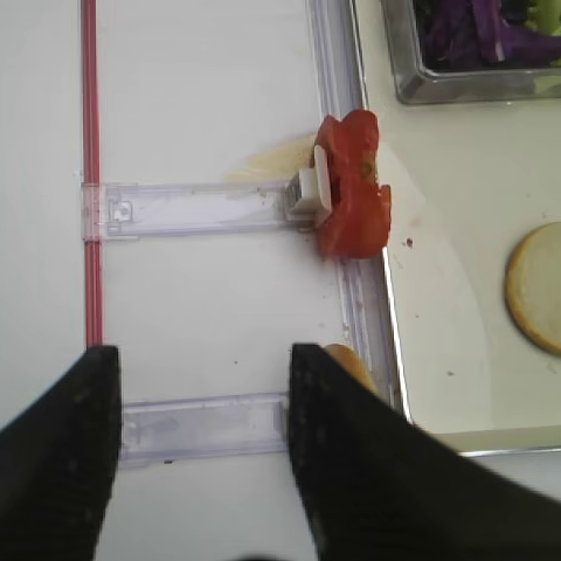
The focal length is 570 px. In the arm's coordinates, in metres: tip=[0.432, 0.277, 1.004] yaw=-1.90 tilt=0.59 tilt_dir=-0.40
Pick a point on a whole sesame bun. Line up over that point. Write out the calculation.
Whole sesame bun: pixel (540, 281)
Going straight down, the gripper lands at: (183, 378)
Gap right in the image ≈ 0.226 m
Gap up in the image ≈ 0.058 m
Image right, in the arm's axes = (cos(yaw), sin(yaw)) = (cos(-1.90), sin(-1.90)) = (-0.323, -0.946)
Image up, in the arm's axes = (-sin(yaw), cos(yaw)) = (0.946, -0.323)
Move = gap right · image right + gap up · image up = 0.226 · (-0.323, -0.946) + 0.058 · (0.946, -0.323) = (-0.018, -0.233) m
Goal = tip + move = (0.432, 0.277) + (-0.018, -0.233) = (0.414, 0.044) m
Distance to move = √((-0.018)² + (-0.233)²) = 0.234 m
Lined up already (within 0.02 m)? 0.234 ≥ 0.02, so no
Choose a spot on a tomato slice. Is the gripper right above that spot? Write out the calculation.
Tomato slice: pixel (355, 230)
Going straight down, the gripper lands at: (183, 378)
Gap right in the image ≈ 0.098 m
Gap up in the image ≈ 0.082 m
Image right, in the arm's axes = (cos(yaw), sin(yaw)) = (cos(-1.90), sin(-1.90)) = (-0.323, -0.946)
Image up, in the arm's axes = (-sin(yaw), cos(yaw)) = (0.946, -0.323)
Move = gap right · image right + gap up · image up = 0.098 · (-0.323, -0.946) + 0.082 · (0.946, -0.323) = (0.046, -0.119) m
Goal = tip + move = (0.432, 0.277) + (0.046, -0.119) = (0.478, 0.158) m
Distance to move = √(0.046² + (-0.119)²) = 0.128 m
Lined up (within 0.02 m)? 0.128 ≥ 0.02, so no
